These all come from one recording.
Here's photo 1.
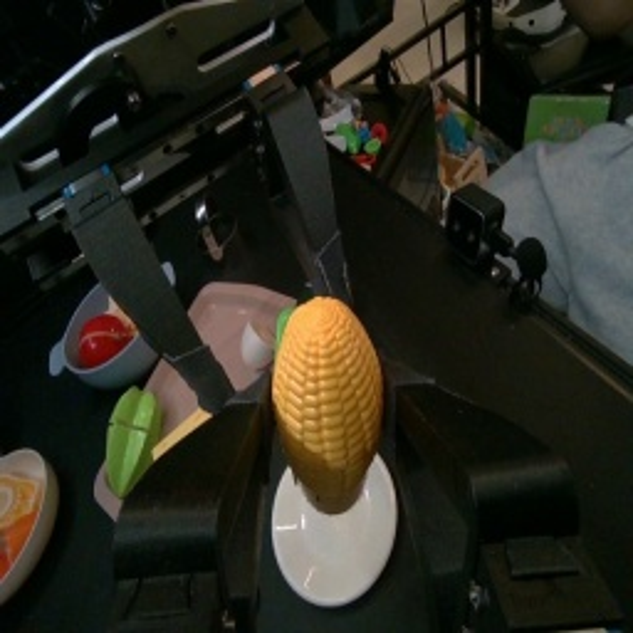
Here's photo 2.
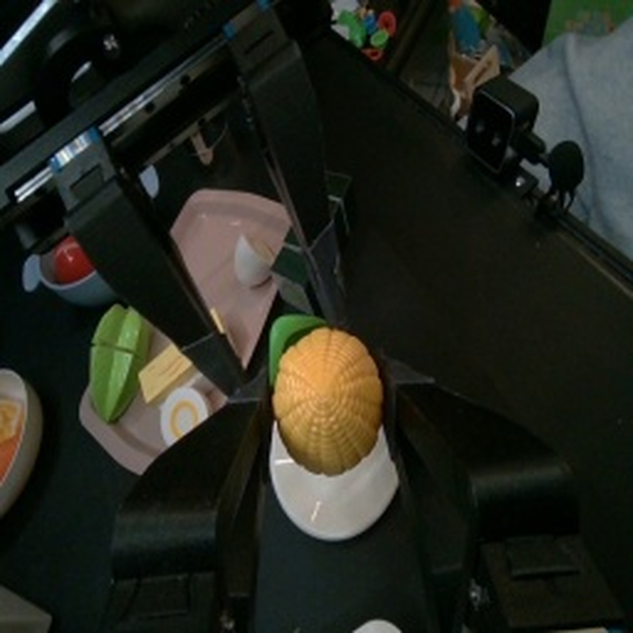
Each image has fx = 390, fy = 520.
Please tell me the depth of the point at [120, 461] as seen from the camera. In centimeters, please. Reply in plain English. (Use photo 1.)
I'd say 35.5 centimeters.
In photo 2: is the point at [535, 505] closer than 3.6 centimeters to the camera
No
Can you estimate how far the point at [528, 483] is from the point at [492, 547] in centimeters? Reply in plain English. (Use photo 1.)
Estimated: 1.1 centimeters.
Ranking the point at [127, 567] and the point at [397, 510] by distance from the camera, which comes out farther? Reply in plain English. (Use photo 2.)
It would be the point at [397, 510].
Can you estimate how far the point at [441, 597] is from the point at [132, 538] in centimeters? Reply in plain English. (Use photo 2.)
Somewhere around 7.6 centimeters.
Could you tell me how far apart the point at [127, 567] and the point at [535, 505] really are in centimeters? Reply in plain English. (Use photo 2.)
It's about 7.5 centimeters.
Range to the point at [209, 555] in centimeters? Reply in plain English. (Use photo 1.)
Close to 6.9 centimeters.
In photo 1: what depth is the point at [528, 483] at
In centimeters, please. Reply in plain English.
Its depth is about 7.3 centimeters.
